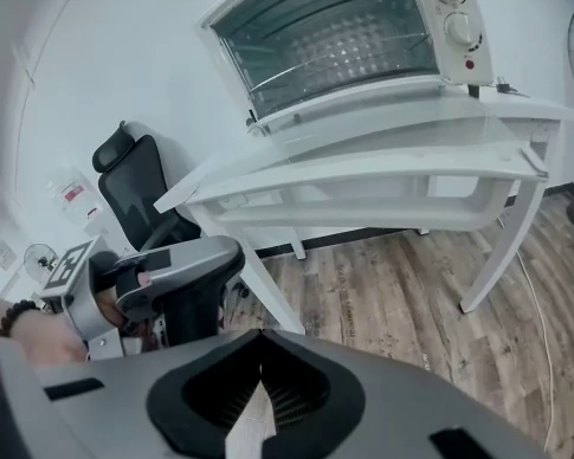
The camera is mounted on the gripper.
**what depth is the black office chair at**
roughly 0.737 m

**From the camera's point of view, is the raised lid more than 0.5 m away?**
no raised lid in view

